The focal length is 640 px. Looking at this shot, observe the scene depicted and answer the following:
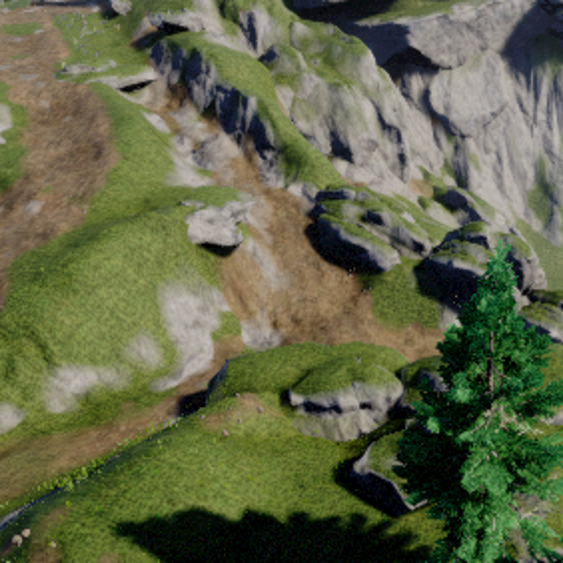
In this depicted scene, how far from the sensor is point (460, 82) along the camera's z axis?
70.2 m

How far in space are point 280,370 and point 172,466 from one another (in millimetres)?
7992

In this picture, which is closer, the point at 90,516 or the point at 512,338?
the point at 512,338

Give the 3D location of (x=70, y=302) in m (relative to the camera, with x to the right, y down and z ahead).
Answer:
(-10.78, 1.33, 36.66)

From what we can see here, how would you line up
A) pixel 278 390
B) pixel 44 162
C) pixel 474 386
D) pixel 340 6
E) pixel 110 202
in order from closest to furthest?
pixel 474 386
pixel 278 390
pixel 110 202
pixel 44 162
pixel 340 6

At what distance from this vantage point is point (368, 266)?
4337cm

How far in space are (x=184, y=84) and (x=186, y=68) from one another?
1407mm

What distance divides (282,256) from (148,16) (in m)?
36.4

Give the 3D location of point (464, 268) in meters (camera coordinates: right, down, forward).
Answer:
(11.82, -0.81, 39.89)

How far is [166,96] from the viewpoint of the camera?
60.5m

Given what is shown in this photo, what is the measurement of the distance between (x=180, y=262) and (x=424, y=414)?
86.0ft

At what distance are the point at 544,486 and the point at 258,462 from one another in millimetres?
12346

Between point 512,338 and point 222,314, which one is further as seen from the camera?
point 222,314

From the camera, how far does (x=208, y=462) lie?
83.0 feet

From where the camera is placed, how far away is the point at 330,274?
4408 centimetres

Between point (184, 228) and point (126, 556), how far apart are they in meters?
22.4

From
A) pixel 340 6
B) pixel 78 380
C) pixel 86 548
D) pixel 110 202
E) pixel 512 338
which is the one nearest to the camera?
pixel 512 338

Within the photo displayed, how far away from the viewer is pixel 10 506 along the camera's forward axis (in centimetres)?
2814

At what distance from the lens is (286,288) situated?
142 feet

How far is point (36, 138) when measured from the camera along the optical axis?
51752 mm

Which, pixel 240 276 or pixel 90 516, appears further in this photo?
pixel 240 276

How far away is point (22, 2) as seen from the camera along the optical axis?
74787mm

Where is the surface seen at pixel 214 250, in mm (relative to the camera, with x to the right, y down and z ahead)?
(-3799, -1737, 41439)
